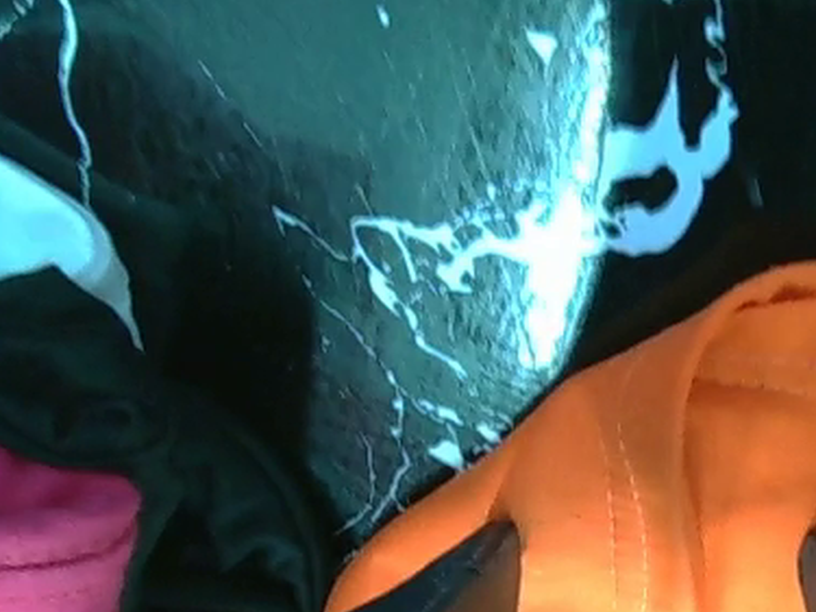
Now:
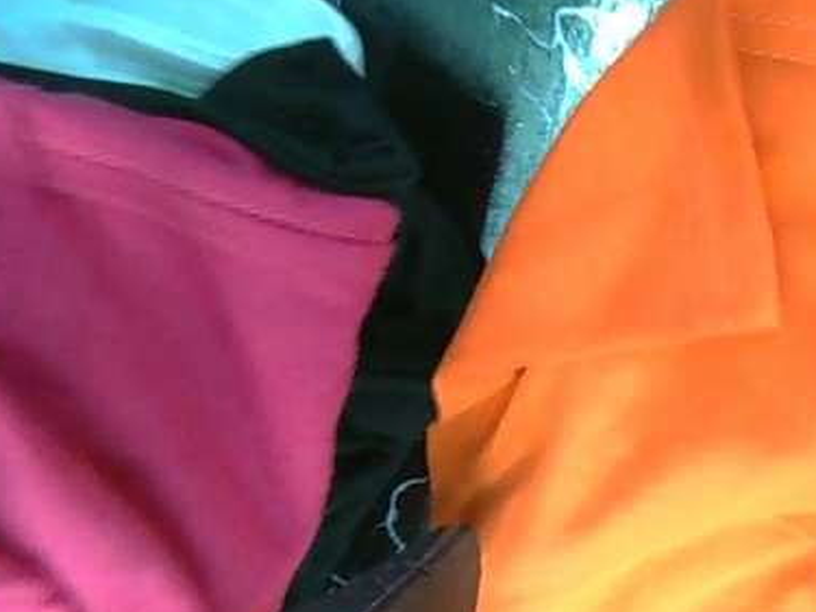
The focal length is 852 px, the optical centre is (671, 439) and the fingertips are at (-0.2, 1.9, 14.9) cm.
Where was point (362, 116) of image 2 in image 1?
[89, 369]
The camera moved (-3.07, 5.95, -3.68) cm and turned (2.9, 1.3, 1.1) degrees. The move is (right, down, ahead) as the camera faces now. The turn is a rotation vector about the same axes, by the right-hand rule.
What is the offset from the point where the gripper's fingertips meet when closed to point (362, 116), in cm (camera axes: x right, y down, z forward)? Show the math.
In image 1: (89, 369)
Lens distortion: small
Corrected for the turn = (89, 369) rotated by (-2.9, -1.3, -1.1) degrees = (61, 423)
Shift in y = 423 − 116 = 307 px
Pixels from centre = 423 − 439 = -16 px
Depth = (focal length × move down − pixels from centre × move ahead) / shift = (852 × 5.95 − (-16) × (-3.68)) / 307 = (5069.4 − 58.88) / 307 = 5010.52 / 307 = 16.3 cm
Right of the camera = (x − centre x) × depth / focal length = (362 − 671) × 16.3 / 852 = -5.9 cm
Down from the camera = (y − centre y) × depth / focal length = (116 − 439) × 16.3 / 852 = -6.2 cm
From the fingertips = (right, down, depth) − fingertips = (-5.9, -6.2, 16.3) − (-0.2, 1.9, 14.9) = (-5.7, -8.1, 1.4) cm
Is that point where the fingertips would close? no
